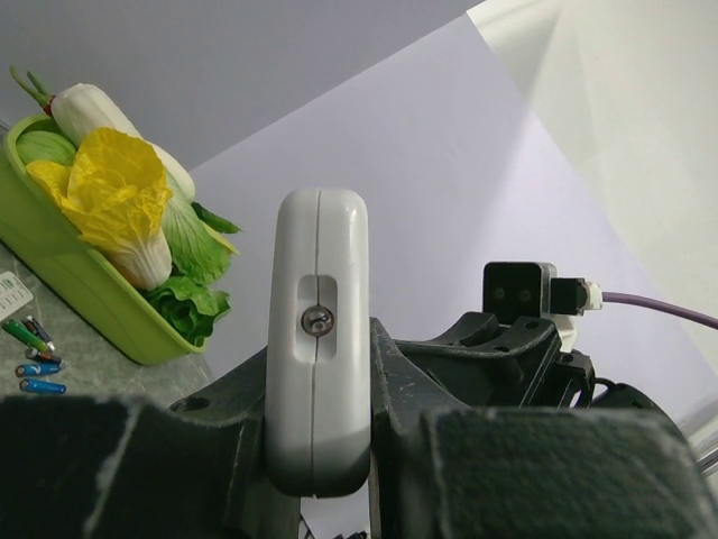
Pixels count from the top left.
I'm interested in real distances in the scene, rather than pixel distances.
how far the point at (38, 203) from the point at (125, 295)
13.2 cm
Work out how far the point at (559, 142) is from the camera's viewpoint.
97.0 cm
Roughly how far is the point at (594, 120) from the point at (559, 142) in the actual scene?
10.1 cm
Say the depth of the point at (594, 120).
98.2 cm
